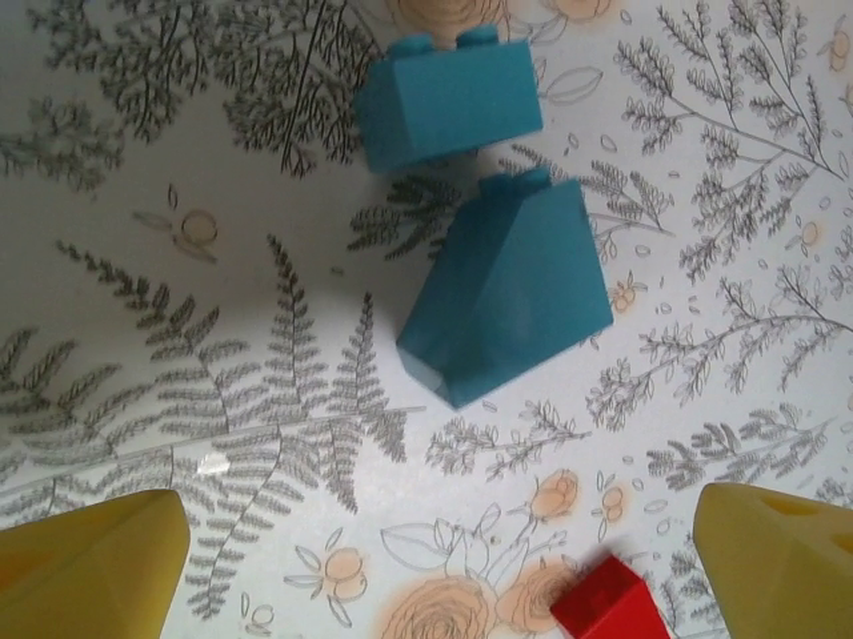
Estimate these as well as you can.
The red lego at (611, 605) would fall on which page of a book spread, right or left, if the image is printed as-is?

Right

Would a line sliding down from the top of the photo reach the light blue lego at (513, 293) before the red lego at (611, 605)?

Yes

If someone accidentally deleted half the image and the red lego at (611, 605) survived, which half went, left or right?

Left

